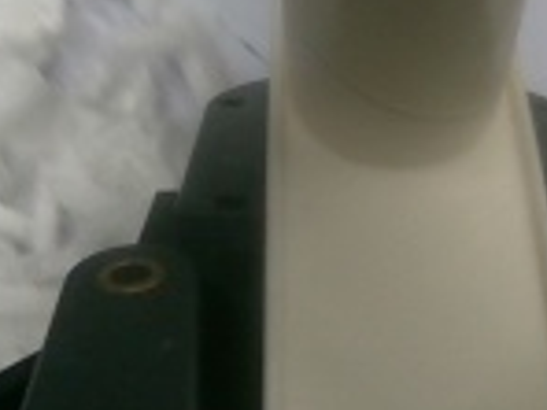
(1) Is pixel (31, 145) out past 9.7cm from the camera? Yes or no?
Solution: yes
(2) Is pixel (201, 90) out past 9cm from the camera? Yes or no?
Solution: yes
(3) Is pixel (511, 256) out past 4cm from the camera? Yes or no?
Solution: yes
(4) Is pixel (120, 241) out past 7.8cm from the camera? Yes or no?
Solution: yes
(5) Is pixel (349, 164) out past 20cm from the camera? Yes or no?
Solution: no
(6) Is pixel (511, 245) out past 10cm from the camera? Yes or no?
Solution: no
